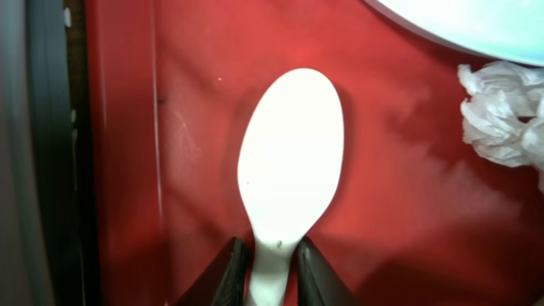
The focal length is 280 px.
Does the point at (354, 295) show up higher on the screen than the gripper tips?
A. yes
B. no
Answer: B.
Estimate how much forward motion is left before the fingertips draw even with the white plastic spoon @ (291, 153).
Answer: 0.009 meters.
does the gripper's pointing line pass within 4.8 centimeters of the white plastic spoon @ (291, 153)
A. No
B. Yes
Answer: B.
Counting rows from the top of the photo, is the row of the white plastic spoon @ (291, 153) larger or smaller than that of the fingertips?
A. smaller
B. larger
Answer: A.
